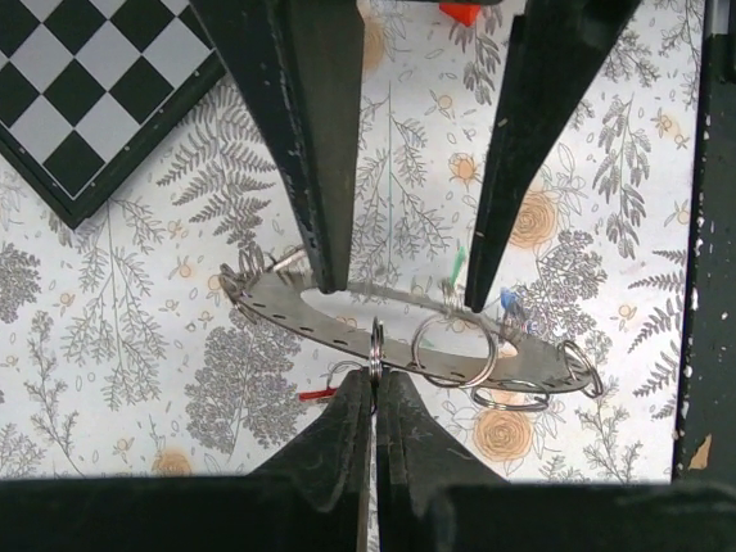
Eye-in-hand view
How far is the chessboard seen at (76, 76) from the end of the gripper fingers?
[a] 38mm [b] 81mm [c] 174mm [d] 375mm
d

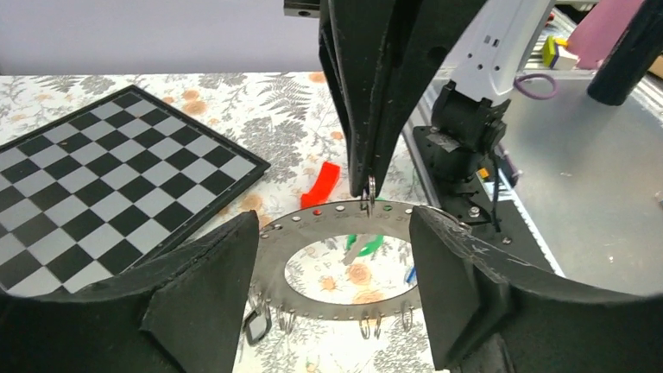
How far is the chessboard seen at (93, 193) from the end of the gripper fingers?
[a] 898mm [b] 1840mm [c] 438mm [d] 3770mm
c

